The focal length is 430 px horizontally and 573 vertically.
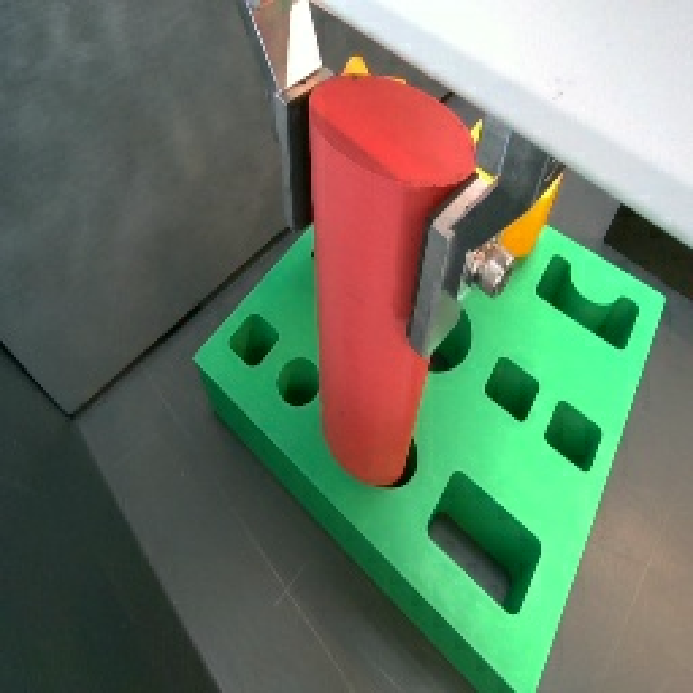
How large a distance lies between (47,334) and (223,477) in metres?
0.147

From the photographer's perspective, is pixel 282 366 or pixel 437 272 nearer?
pixel 437 272

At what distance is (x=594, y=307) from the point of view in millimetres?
291

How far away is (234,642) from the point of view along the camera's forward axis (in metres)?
0.244

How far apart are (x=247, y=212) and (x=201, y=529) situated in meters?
0.201

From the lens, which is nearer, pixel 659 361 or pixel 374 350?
pixel 374 350

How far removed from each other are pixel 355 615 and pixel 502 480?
0.104 meters

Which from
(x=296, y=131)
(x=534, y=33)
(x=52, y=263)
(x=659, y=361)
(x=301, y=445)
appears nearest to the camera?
(x=534, y=33)

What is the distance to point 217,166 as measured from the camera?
353 mm

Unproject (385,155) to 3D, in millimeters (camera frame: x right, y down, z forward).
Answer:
(14, -43, 124)

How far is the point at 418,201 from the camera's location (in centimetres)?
12.0

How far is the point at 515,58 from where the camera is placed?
6.6cm

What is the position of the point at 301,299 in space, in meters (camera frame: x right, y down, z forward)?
(-0.025, -0.026, 0.293)

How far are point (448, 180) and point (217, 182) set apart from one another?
0.908ft

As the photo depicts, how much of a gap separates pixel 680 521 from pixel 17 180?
470 mm

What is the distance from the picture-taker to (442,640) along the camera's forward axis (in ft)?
0.733

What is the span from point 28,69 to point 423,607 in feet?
1.168

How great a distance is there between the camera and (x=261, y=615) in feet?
0.821

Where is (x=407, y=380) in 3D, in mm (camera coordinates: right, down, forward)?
(29, 10, 176)

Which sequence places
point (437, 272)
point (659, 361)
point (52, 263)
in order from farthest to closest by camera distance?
point (659, 361) > point (52, 263) > point (437, 272)

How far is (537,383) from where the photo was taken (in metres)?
0.262

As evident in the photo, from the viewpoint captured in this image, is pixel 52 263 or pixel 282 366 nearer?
pixel 282 366

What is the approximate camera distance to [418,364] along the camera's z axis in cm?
17.3
